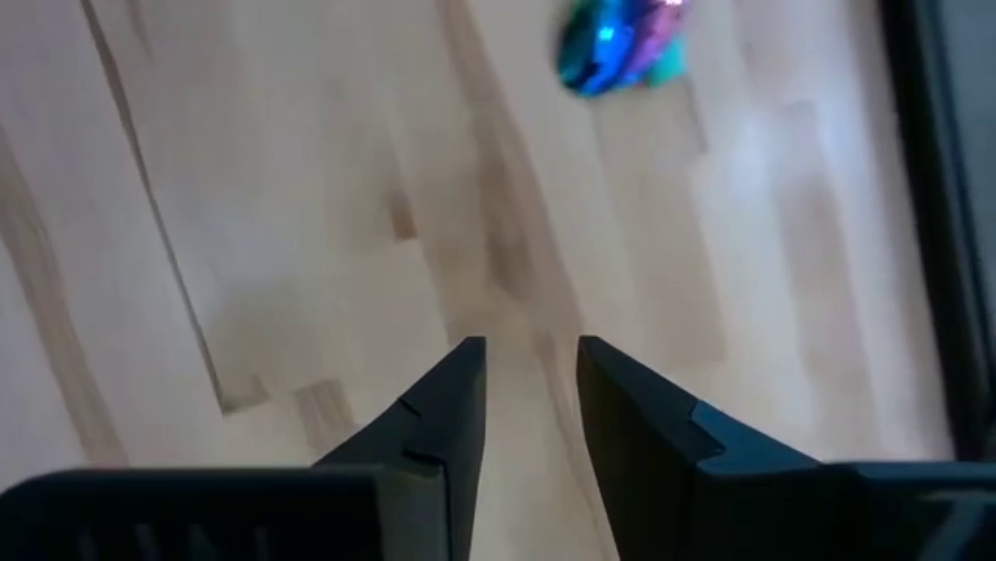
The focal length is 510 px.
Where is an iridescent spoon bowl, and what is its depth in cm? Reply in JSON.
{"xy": [621, 45], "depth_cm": 21.5}
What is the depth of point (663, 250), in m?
0.237
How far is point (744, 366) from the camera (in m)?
0.252
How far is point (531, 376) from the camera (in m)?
0.219
